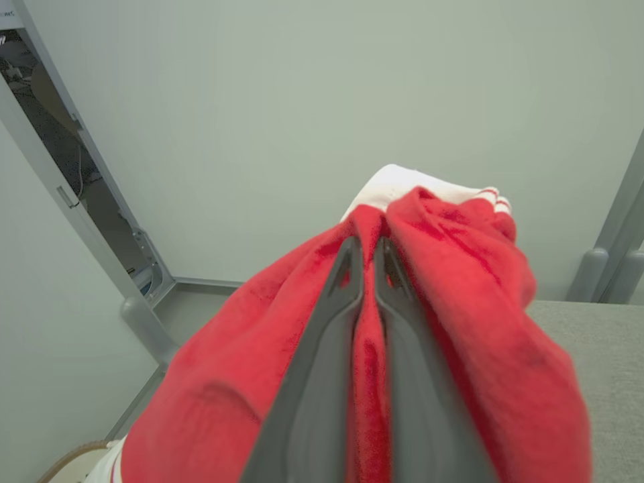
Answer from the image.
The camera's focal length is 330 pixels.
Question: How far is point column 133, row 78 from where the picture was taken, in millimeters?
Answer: 567 mm

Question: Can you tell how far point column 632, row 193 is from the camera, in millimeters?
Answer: 452 mm

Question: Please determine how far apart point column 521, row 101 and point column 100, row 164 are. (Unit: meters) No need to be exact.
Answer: 0.79 m

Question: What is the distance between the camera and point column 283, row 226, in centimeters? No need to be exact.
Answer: 68 cm

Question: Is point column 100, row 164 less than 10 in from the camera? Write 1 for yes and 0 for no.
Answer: 0

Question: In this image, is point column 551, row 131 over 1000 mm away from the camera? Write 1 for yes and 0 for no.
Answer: 0

